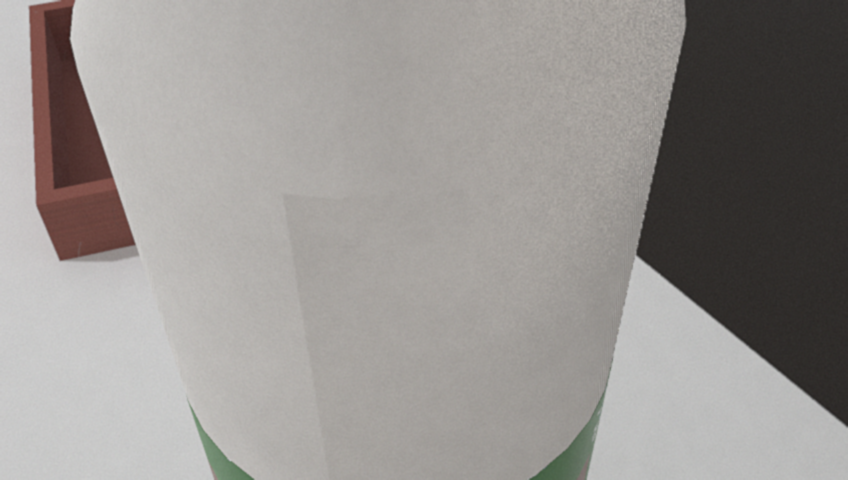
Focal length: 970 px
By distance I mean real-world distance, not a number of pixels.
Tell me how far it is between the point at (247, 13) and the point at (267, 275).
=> 3.5 cm
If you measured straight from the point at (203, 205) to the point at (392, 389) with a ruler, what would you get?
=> 4.0 cm
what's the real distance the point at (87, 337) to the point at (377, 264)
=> 30.3 cm
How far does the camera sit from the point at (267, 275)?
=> 12.5 cm
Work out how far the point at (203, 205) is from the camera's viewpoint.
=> 12.0 cm
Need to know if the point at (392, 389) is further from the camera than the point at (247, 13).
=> yes
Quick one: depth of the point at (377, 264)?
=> 12.0 cm
